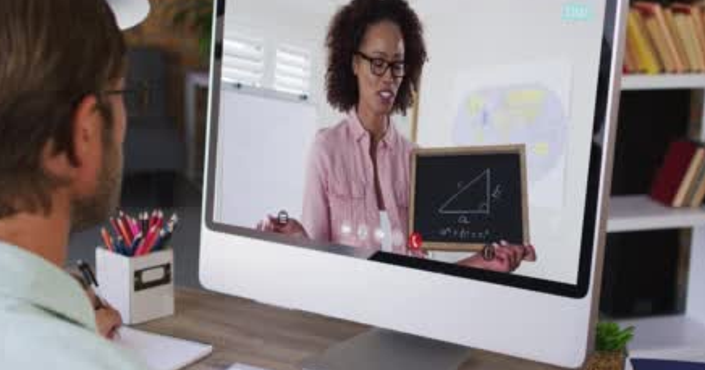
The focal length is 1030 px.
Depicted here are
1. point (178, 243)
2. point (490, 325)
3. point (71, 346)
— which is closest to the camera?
point (71, 346)

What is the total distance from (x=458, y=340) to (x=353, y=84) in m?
0.38

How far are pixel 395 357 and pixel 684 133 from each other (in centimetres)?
313

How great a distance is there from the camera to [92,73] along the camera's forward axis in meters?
0.88

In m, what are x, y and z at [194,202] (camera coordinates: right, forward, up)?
(-0.91, 5.90, -0.10)

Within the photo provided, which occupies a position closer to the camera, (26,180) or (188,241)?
(26,180)

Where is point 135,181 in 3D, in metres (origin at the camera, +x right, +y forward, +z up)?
(-1.30, 6.11, 0.02)

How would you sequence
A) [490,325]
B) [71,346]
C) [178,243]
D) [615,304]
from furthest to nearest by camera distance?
[178,243]
[615,304]
[490,325]
[71,346]

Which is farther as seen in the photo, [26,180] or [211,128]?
[211,128]

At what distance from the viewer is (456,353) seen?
60.0 inches

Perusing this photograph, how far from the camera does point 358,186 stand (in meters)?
1.47

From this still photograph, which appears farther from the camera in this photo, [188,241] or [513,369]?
[188,241]

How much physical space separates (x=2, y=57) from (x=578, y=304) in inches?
31.7

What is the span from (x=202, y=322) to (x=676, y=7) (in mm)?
2345

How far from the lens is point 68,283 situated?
0.87 m

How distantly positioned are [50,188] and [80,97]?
0.29ft

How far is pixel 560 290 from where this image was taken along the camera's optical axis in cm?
133

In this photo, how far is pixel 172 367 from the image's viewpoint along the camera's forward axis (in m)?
1.45

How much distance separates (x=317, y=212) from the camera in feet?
4.92

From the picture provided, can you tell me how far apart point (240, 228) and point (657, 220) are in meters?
2.16

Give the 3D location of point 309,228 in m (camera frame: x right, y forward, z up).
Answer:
(-0.06, 1.51, -0.06)

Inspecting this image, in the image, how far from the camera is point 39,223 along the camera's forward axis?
3.02ft

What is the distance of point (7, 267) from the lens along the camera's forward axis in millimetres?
829
